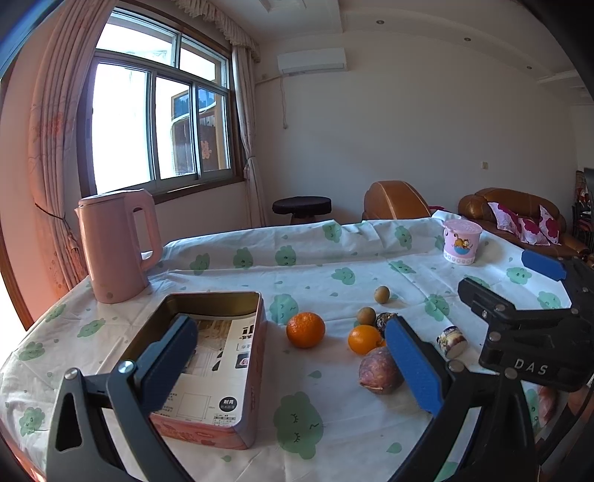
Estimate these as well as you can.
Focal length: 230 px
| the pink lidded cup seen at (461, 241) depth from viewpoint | 15.4 in |
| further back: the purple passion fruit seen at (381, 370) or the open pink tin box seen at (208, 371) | The open pink tin box |
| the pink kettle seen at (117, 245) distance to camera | 13.7 in |
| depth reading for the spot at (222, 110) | 77.9 in |
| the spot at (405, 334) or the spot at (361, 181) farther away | The spot at (361, 181) |
